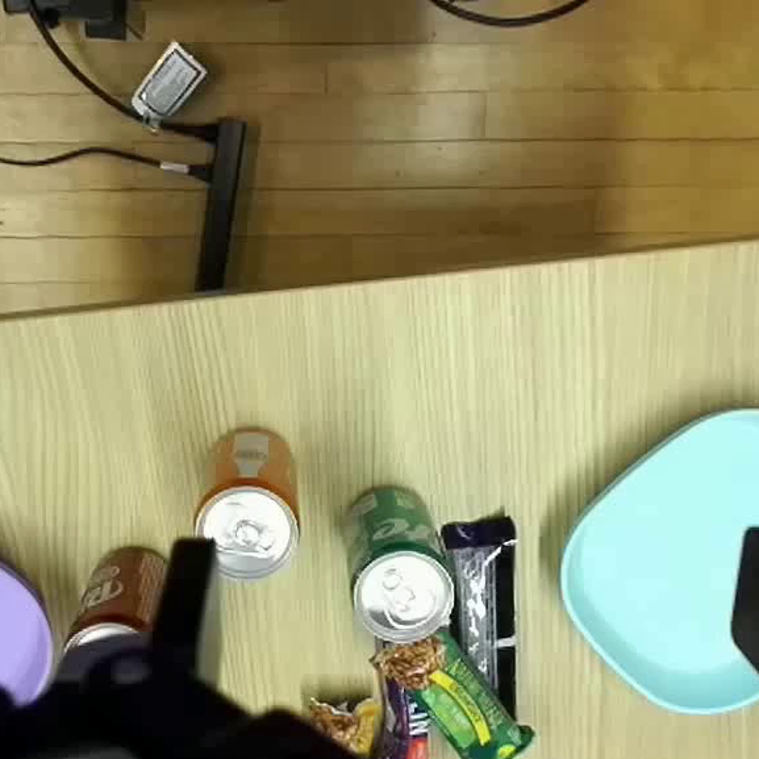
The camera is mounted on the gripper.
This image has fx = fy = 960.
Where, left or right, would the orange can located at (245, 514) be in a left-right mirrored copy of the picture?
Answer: right
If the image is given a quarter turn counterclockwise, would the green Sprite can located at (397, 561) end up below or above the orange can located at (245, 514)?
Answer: above
